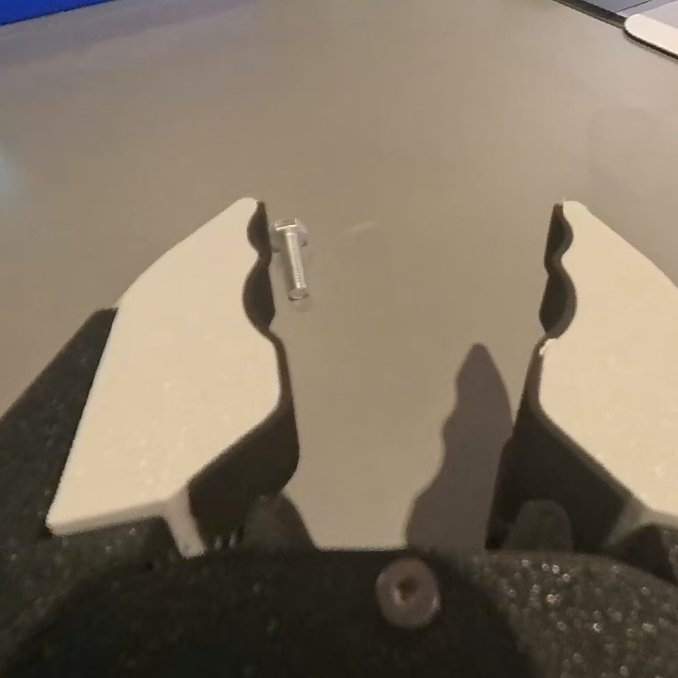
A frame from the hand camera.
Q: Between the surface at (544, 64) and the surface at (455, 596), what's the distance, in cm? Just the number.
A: 38.7
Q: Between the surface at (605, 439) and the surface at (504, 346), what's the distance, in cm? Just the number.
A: 14.4
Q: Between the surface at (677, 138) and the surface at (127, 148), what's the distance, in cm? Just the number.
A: 33.5
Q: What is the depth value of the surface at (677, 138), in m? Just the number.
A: 0.268
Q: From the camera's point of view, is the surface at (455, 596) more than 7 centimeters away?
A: No.
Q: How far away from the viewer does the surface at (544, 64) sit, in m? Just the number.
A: 0.332
